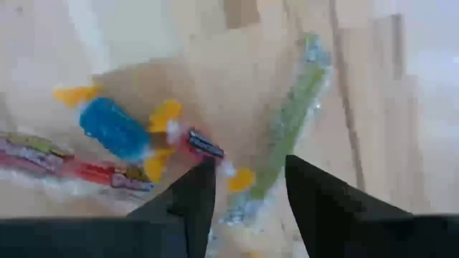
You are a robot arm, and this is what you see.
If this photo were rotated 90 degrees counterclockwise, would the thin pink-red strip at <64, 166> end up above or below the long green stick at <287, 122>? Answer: below
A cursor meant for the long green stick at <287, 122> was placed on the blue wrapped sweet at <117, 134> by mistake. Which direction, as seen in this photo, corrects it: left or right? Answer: right
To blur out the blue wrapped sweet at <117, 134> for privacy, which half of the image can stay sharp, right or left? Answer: right
